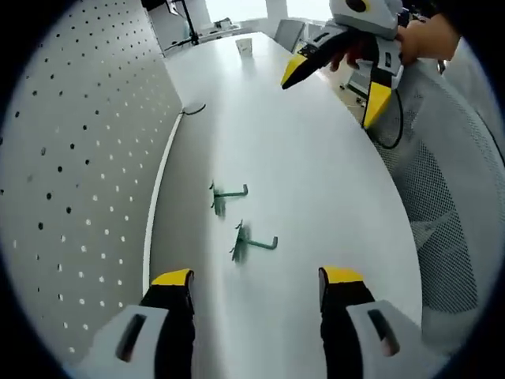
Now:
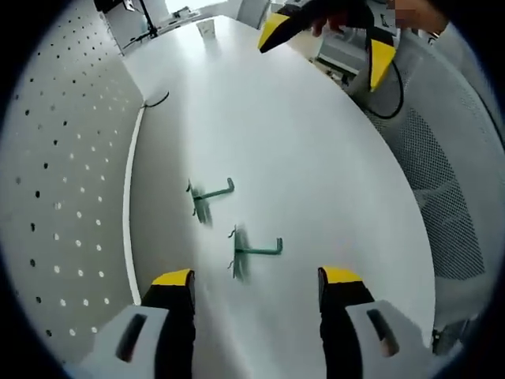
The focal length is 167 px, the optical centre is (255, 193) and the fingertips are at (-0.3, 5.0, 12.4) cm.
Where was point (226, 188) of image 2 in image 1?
[241, 191]
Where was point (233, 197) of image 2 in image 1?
[245, 199]
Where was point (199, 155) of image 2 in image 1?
[224, 162]
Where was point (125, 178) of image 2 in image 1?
[156, 178]
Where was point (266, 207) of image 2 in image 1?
[270, 211]
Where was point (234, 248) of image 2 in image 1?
[237, 237]
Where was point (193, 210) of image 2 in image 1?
[212, 203]
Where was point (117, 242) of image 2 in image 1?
[140, 234]
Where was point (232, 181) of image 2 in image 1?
[247, 187]
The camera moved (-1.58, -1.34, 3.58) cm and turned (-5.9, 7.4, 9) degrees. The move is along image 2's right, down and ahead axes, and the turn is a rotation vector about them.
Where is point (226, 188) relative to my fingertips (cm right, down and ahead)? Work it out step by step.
Same point in image 1: (241, 191)
Lens distortion: small
Without the rotation = (241, 191) rotated by (5.9, -7.4, -9) degrees = (217, 178)
Shift in y = 178 - 188 = -10 px
Pixels from centre = 178 - 193 = -15 px
Depth = (focal length * move down - pixels from centre * move ahead) / shift = (167 * (-1.34) - (-15) * 3.58) / (-10) = (-223.78 - (-53.7)) / (-10) = -170.08 / (-10) = 17.0 cm
Right of the camera = (x - centre x) * depth / focal length = (226 - 255) * 17.0 / 167 = -3.0 cm
Down from the camera = (y - centre y) * depth / focal length = (188 - 193) * 17.0 / 167 = -0.5 cm
From the fingertips = (right, down, depth) - fingertips = (-3.0, -0.5, 17.0) - (-0.3, 5.0, 12.4) = (-2.7, -5.5, 4.6) cm
Between the fingers? no
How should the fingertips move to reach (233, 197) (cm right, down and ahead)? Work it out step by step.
Same point in image 1: (245, 199)
Lens distortion: small
Without the rotation = (245, 199) rotated by (5.9, -7.4, -9) degrees = (223, 185)
Shift in y = 185 - 197 = -12 px
Pixels from centre = 185 - 193 = -8 px
Depth = (focal length * move down - pixels from centre * move ahead) / shift = (167 * (-1.34) - (-8) * 3.58) / (-12) = (-223.78 - (-28.64)) / (-12) = -195.14 / (-12) = 16.3 cm
Right of the camera = (x - centre x) * depth / focal length = (233 - 255) * 16.3 / 167 = -2.1 cm
Down from the camera = (y - centre y) * depth / focal length = (197 - 193) * 16.3 / 167 = 0.4 cm
From the fingertips = (right, down, depth) - fingertips = (-2.1, 0.4, 16.3) - (-0.3, 5.0, 12.4) = (-1.8, -4.6, 3.9) cm
Between the fingers? no
